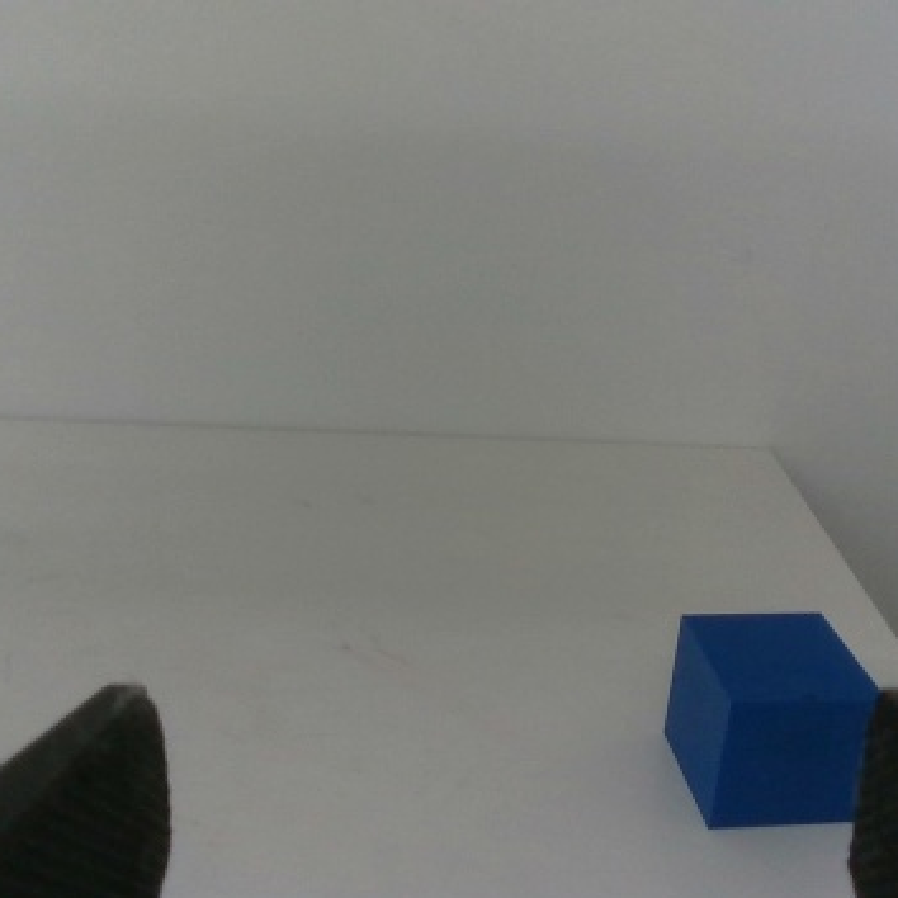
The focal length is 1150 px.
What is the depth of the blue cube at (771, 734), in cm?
37.8
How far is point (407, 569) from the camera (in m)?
0.53
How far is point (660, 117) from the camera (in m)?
0.60
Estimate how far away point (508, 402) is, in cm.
66.4
